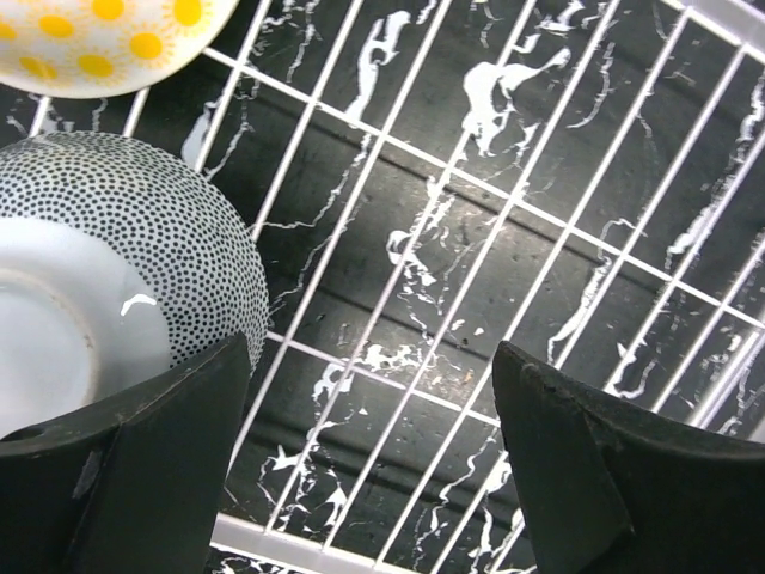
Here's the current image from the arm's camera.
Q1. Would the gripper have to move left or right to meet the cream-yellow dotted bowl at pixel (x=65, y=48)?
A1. left

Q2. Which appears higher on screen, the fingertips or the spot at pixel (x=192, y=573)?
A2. the fingertips

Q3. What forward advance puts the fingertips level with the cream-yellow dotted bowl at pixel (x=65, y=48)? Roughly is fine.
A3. 2 in

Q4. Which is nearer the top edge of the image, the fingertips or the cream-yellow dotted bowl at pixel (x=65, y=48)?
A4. the cream-yellow dotted bowl at pixel (x=65, y=48)

